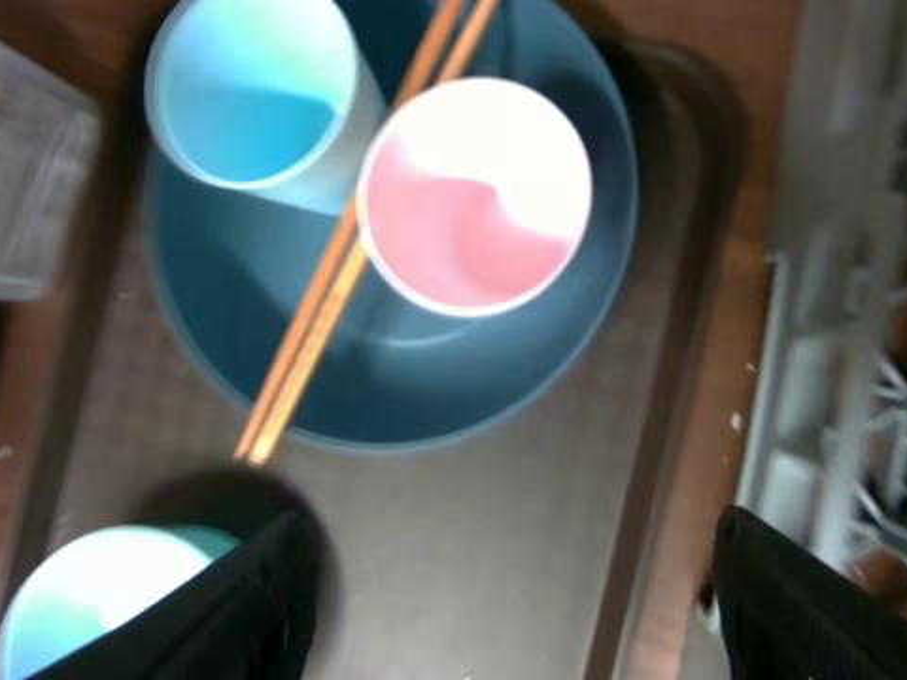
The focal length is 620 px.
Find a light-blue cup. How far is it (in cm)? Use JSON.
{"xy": [265, 102], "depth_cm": 25.5}
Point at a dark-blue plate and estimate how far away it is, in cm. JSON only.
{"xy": [424, 376], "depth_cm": 27.8}
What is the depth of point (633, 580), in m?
0.27
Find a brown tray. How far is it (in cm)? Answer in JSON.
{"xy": [488, 529], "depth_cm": 27.8}
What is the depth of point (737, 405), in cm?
26.6
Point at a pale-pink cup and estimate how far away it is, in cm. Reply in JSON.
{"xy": [475, 172], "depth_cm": 24.3}
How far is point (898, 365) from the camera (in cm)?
24.8
